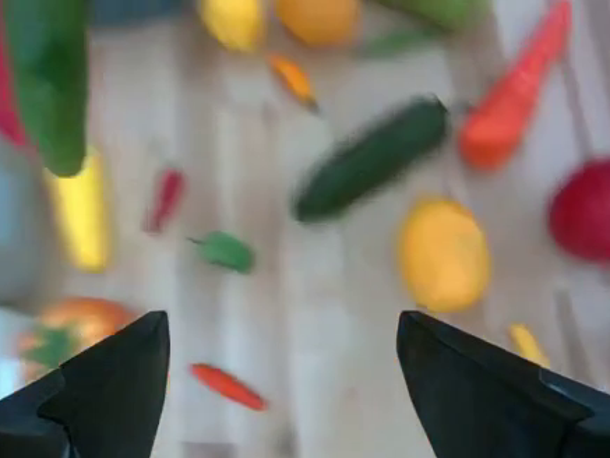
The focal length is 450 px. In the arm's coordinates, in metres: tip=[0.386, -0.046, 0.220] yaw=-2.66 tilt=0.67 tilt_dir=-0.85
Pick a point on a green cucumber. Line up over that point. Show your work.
Green cucumber: at (369, 161)
Spot straight below the gripper: (315, 374)
Error right in the picture ≈ 0.045 m
Error up in the picture ≈ 0.139 m
Picture right, in the arm's axes = (cos(yaw), sin(yaw)) = (cos(-2.66), sin(-2.66)) = (-0.886, -0.463)
Picture up, in the arm's axes = (-sin(yaw), cos(yaw)) = (0.463, -0.886)
Move = error right · picture right + error up · picture up = 0.045 · (-0.886, -0.463) + 0.139 · (0.463, -0.886) = (0.024, -0.144) m
Goal = tip + move = (0.386, -0.046) + (0.024, -0.144) = (0.410, -0.190) m
Distance to move = √(0.024² + (-0.144)²) = 0.146 m
Lined up to begin with (within 0.02 m)? 0.146 ≥ 0.02, so no
